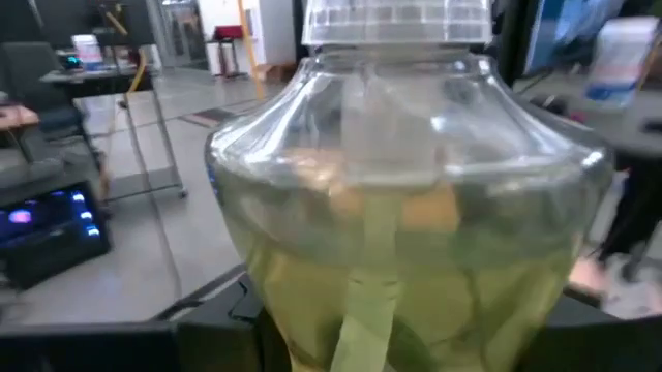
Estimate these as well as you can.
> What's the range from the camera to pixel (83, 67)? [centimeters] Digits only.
210.0
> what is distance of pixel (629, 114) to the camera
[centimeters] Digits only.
81.7
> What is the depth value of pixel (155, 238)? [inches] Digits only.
90.7
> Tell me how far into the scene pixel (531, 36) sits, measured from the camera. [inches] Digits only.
29.0
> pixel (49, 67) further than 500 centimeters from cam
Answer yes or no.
no
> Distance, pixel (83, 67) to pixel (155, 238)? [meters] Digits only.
1.183
